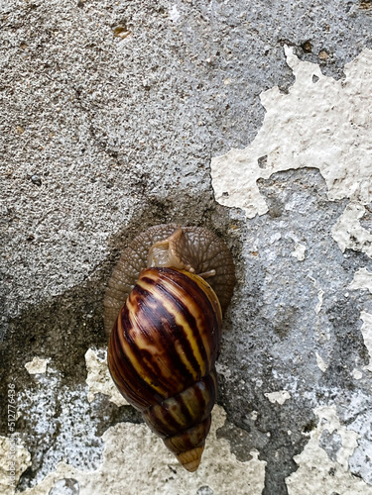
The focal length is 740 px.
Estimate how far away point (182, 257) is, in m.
0.271
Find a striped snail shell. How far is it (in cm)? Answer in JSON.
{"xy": [170, 331], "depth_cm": 25.0}
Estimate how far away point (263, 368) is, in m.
0.281
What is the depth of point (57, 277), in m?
0.285
